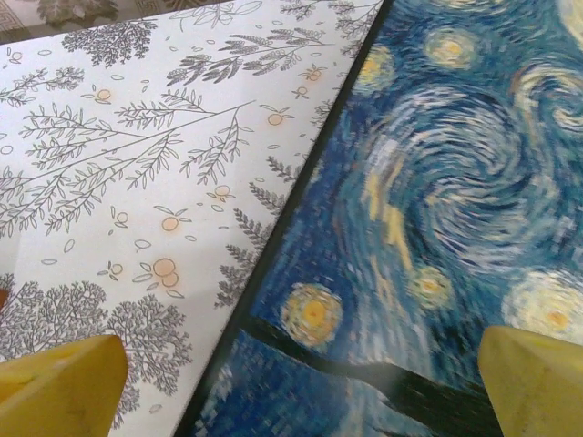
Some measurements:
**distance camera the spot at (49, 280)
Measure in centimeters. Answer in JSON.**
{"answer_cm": 18}

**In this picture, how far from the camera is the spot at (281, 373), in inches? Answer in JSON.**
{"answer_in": 4}

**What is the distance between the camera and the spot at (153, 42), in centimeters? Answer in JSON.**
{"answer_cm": 23}

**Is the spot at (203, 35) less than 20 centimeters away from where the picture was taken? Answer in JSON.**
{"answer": false}

